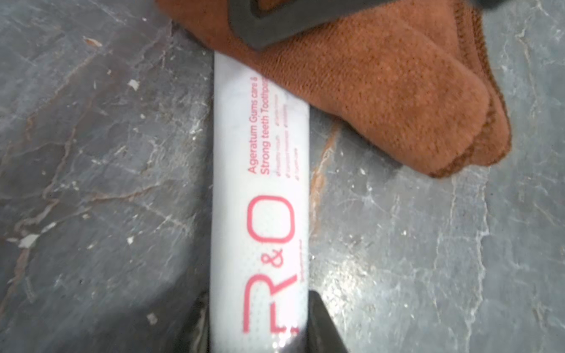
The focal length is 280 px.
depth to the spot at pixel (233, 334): 8 centimeters.
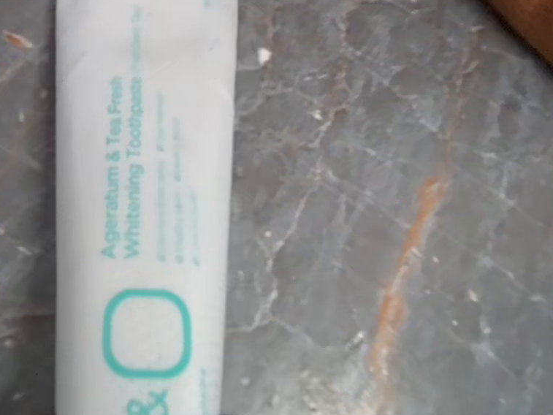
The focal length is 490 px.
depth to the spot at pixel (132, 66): 11 centimeters.
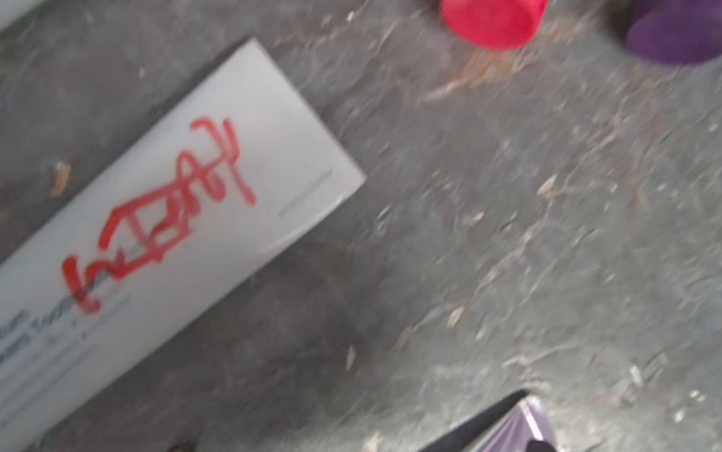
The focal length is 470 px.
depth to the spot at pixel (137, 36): 13 centimeters.
